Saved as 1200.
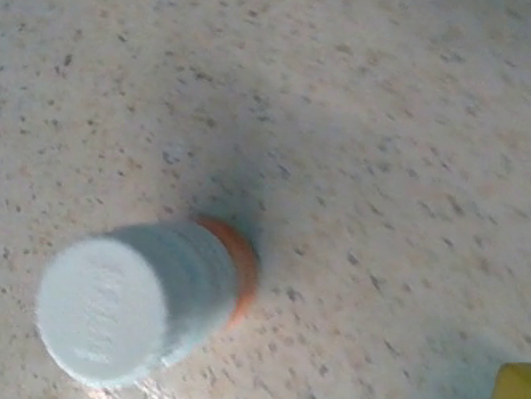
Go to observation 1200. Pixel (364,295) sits 9 in from the camera.
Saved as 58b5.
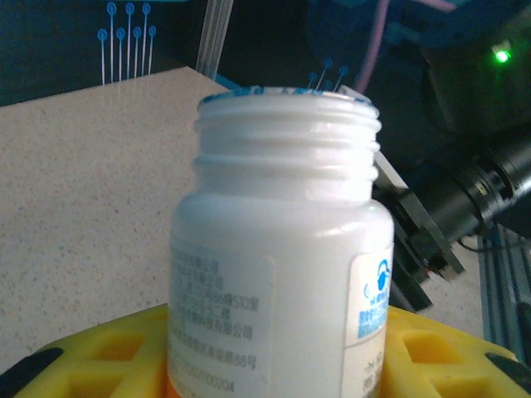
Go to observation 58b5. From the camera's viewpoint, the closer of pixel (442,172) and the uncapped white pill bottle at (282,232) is the uncapped white pill bottle at (282,232).
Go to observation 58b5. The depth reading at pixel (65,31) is 19 in.
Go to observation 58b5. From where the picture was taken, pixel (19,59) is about 17 in away.
